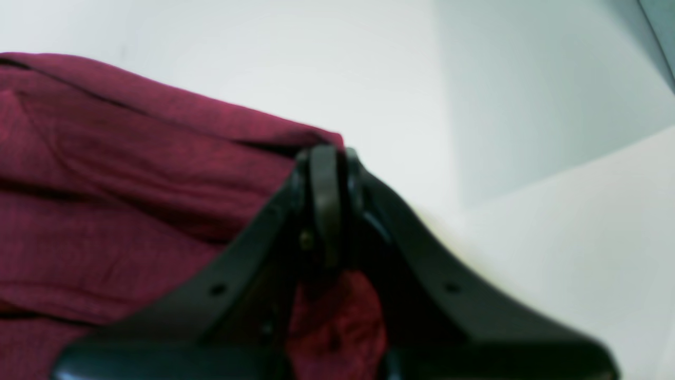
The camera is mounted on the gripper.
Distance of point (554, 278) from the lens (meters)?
0.150 meters

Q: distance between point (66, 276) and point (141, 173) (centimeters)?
5.6 centimeters

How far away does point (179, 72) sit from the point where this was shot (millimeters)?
184 millimeters

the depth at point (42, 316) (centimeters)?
12.8 centimeters

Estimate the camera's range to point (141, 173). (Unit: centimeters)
14.2 centimeters

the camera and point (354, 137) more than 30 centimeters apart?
no

